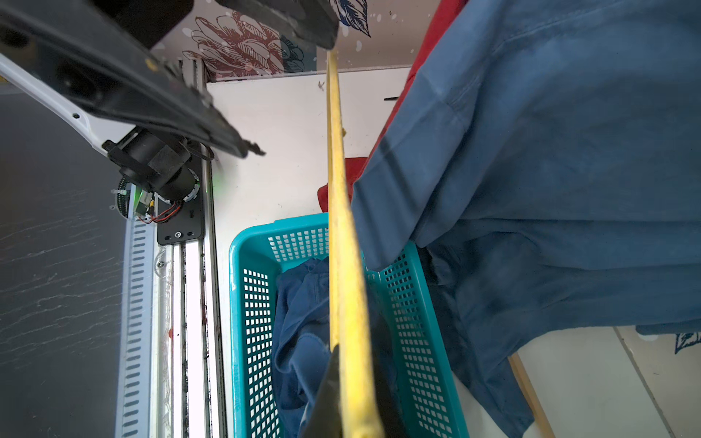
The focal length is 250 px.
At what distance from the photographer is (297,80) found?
60.0 cm

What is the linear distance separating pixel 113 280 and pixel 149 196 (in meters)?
0.140

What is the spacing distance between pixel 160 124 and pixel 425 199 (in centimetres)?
17.4

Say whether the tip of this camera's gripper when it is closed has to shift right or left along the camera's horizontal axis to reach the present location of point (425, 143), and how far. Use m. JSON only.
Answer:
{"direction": "right", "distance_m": 0.048}

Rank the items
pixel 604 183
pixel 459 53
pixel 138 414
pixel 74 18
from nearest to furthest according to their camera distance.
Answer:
1. pixel 74 18
2. pixel 459 53
3. pixel 604 183
4. pixel 138 414

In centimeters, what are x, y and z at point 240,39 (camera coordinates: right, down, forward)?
(-25.4, -37.7, 56.1)

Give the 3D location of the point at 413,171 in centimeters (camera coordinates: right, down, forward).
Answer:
(4.7, -3.2, 18.6)

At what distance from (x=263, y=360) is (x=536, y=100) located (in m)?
0.397

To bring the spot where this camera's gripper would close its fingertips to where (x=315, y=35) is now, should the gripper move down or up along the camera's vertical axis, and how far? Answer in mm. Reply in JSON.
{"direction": "up", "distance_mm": 130}

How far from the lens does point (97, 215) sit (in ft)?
1.402

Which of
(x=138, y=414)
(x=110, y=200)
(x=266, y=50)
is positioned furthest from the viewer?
(x=266, y=50)

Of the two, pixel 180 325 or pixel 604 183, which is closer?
pixel 604 183

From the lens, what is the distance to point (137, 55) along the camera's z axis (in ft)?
0.238

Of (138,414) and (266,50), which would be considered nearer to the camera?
(138,414)

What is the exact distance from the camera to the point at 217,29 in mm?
534

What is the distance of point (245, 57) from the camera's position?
1.968 feet

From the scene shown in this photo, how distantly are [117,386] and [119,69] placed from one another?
0.470 meters

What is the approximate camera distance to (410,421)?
0.382 meters

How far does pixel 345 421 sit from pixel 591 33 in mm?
171

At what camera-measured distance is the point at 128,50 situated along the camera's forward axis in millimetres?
71

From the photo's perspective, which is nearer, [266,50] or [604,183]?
[604,183]

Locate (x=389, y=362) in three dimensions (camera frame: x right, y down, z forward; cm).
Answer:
(5.6, 20.2, 36.5)

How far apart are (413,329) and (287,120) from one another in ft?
1.540

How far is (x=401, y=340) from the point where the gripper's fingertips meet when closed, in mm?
354

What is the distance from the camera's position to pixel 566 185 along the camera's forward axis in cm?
20.3

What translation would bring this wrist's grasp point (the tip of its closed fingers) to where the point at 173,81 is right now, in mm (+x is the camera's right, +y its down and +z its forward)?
(-58, -91, -16)

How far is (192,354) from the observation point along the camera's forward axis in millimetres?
380
